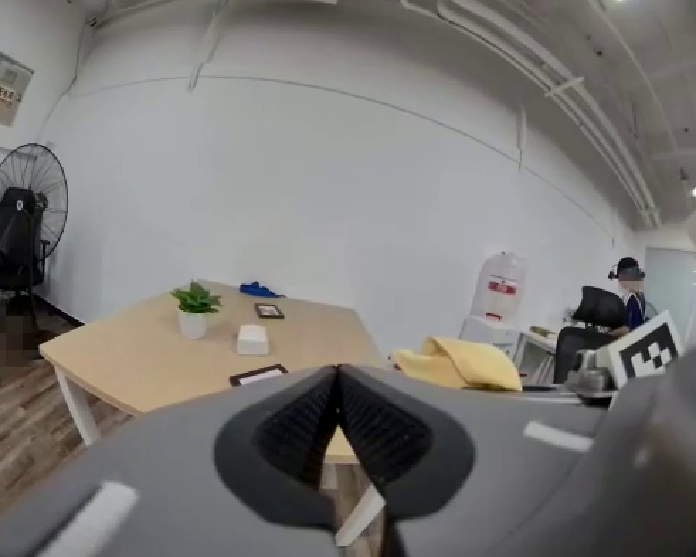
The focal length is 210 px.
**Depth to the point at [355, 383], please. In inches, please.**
3.5 inches

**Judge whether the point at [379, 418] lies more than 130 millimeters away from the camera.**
No

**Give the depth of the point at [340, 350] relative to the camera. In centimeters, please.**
76.5 centimeters

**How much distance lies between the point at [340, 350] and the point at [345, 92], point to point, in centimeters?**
149.1 centimeters

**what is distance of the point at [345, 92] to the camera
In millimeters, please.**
1098 millimeters

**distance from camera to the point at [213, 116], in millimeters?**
991 millimeters

